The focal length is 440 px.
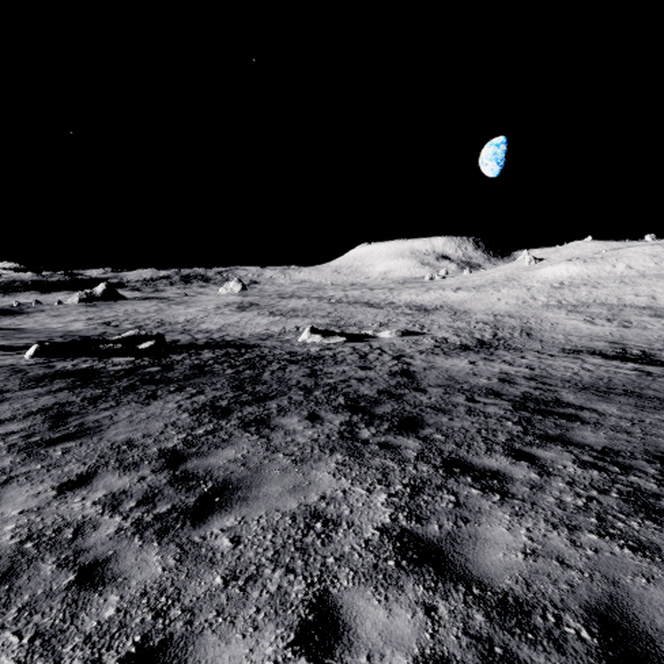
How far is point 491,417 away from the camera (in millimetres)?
8504

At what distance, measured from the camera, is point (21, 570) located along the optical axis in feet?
12.8

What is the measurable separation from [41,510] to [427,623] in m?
4.24

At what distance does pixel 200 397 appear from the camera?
1096 cm

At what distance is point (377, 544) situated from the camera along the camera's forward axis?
394cm

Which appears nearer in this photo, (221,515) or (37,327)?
(221,515)

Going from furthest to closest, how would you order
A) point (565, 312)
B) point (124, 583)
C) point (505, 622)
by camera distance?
point (565, 312) > point (124, 583) > point (505, 622)

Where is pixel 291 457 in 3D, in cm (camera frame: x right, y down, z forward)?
(-54, 181, 642)

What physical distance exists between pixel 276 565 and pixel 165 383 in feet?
34.4

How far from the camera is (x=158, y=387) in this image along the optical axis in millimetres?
12571

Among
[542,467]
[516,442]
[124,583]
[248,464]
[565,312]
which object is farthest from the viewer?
[565,312]

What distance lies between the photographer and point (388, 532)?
413 cm

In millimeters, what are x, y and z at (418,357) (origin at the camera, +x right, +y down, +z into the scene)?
(4443, 1275, 21723)

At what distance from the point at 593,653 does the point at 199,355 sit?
2075 cm

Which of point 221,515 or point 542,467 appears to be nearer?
point 221,515

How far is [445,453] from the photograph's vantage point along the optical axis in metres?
6.30

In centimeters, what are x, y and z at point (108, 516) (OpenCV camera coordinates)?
(-228, 190, 481)

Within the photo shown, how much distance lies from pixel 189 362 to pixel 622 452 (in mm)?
16107

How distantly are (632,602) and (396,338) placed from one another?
31.9 m

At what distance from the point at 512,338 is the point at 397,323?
14720mm

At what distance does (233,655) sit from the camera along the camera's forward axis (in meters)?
2.82

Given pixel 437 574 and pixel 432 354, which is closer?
pixel 437 574

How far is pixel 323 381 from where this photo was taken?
13476mm
